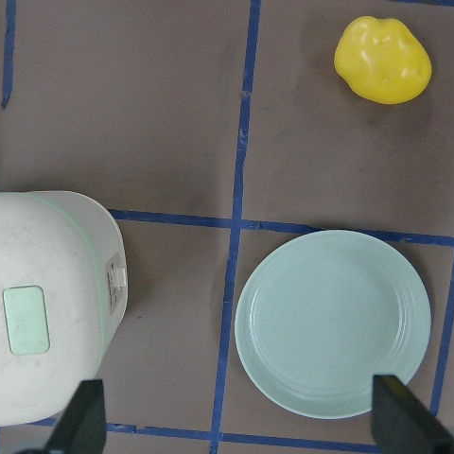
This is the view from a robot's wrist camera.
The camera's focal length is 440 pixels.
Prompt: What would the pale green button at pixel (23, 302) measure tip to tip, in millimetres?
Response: 45 mm

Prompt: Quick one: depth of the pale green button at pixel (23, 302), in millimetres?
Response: 283 mm

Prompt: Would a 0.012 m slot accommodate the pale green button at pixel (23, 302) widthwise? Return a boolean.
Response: false

